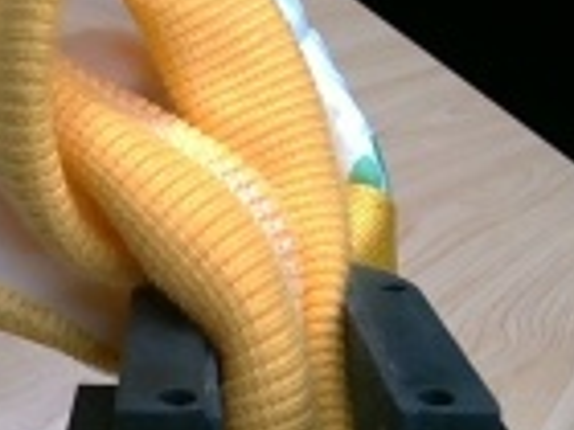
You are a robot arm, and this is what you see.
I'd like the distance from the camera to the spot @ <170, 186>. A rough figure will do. 9 cm.
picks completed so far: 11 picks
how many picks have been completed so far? 11 picks
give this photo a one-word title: ribbed
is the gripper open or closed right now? it's partly open, with the ribbed stuff between its fingers.
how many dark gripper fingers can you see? there are two dark gripper fingers.
